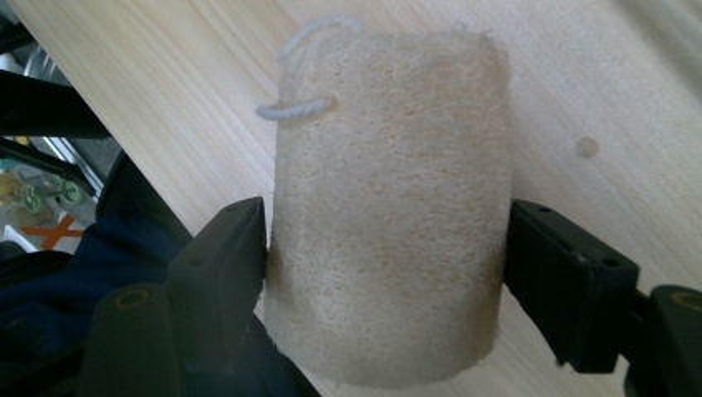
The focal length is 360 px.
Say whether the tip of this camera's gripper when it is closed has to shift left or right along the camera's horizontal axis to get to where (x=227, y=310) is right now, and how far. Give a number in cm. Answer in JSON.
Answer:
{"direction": "left", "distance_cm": 3.2}

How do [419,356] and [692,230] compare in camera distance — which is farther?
[692,230]

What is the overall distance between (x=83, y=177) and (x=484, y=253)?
1.500 metres

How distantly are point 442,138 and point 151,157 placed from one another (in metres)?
0.157

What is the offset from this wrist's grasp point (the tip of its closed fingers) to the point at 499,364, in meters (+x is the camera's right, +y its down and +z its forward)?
(0.048, 0.057, 0.024)

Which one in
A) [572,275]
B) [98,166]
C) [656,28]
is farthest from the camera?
[98,166]

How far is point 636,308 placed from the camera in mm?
66

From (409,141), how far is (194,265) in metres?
0.047

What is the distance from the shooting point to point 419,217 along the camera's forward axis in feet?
0.236

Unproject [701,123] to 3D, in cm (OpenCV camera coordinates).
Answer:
(9.8, -2.1, 10.0)

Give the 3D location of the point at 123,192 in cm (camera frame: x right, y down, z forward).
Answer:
(-25.9, -0.6, 40.8)

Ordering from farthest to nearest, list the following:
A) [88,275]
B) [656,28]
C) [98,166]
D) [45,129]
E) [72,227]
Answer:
[72,227] > [98,166] > [45,129] > [88,275] > [656,28]

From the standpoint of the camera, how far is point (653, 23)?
3.89 inches

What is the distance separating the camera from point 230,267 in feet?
0.235

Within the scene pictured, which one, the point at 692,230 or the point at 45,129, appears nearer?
the point at 692,230

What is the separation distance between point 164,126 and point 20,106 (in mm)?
247

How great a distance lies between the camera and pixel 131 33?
16.4 cm

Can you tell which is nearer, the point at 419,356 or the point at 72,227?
the point at 419,356

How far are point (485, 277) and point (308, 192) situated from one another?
0.139 ft

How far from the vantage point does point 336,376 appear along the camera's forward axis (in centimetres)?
7.8

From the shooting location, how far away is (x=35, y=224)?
1278mm

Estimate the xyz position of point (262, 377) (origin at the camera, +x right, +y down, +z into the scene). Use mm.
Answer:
(-60, 122, 243)

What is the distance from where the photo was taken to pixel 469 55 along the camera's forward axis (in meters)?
0.068

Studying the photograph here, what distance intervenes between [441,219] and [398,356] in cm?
3.1

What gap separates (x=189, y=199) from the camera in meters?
0.173

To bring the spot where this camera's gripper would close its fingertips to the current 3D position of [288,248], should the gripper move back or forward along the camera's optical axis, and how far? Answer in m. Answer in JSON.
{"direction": "back", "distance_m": 0.034}

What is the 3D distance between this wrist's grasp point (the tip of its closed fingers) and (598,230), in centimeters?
7.1
